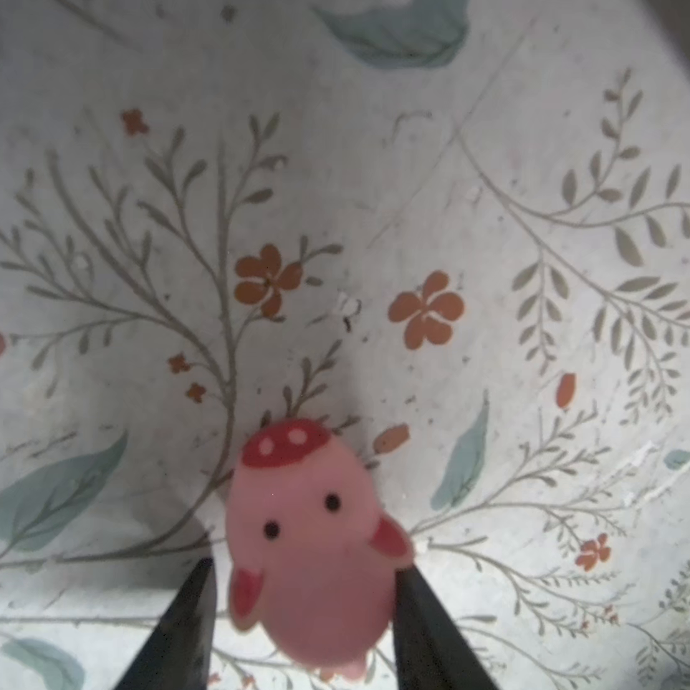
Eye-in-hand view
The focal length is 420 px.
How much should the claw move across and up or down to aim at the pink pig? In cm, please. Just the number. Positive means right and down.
0.3, -2.1
